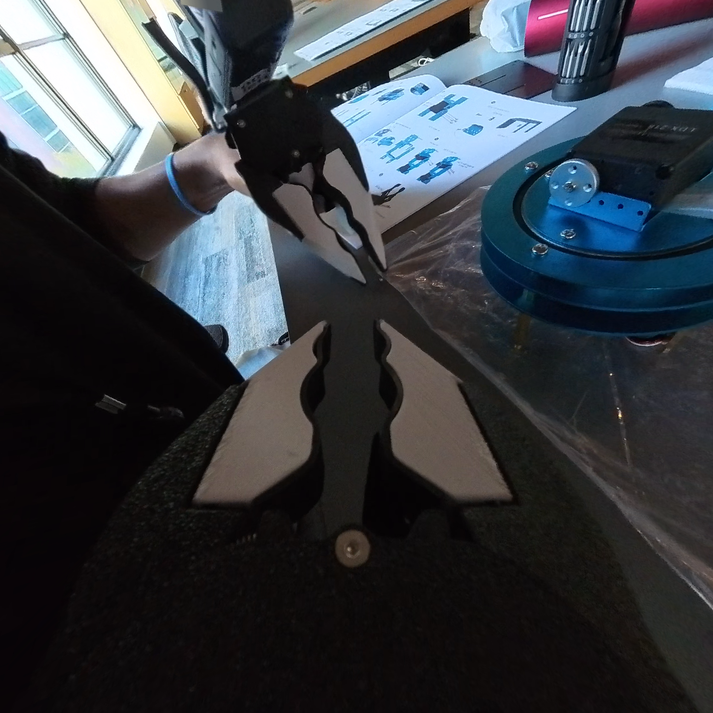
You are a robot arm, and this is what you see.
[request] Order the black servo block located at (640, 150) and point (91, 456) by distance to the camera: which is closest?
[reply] The black servo block located at (640, 150)
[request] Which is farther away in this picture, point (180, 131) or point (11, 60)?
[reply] Point (180, 131)
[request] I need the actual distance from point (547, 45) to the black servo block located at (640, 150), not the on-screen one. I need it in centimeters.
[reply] Approximately 47.1 centimetres
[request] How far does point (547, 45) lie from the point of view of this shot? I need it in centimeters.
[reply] Approximately 40.7 centimetres
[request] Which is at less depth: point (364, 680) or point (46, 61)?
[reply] Point (364, 680)
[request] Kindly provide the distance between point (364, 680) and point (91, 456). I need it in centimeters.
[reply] Approximately 23.4 centimetres
